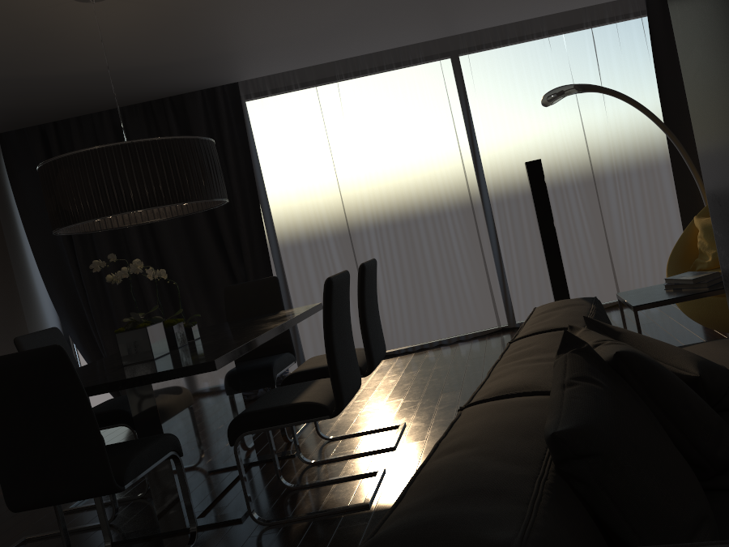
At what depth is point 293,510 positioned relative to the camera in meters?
3.20

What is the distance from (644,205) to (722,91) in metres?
6.21

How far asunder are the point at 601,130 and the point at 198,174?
3883 mm

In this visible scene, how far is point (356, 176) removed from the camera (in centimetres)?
616

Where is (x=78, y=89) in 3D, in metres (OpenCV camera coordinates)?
(-1.95, -1.28, 5.20)

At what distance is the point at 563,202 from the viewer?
6.04 m

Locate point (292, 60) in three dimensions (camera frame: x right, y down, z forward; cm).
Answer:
(-53, -161, 545)

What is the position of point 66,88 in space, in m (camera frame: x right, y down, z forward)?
(-2.01, -1.26, 5.12)

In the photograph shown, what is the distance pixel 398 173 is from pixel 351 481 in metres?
3.36

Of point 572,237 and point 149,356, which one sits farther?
point 572,237

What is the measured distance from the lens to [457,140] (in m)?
6.10

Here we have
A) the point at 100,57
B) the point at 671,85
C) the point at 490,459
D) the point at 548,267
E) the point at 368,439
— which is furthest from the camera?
the point at 671,85

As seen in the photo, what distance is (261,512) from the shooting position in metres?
3.28

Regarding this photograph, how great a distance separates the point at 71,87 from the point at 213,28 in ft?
4.27

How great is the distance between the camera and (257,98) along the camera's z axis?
20.6 ft

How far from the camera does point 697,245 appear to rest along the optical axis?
179 inches

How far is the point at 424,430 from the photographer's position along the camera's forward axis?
12.7 feet

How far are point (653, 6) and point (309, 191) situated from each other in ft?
10.8

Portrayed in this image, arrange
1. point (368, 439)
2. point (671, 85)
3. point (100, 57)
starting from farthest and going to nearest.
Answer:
1. point (671, 85)
2. point (100, 57)
3. point (368, 439)

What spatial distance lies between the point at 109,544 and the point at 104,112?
397cm

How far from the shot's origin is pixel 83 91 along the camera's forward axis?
528 cm

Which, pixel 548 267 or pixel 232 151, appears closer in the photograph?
pixel 548 267

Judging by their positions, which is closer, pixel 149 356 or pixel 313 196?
pixel 149 356
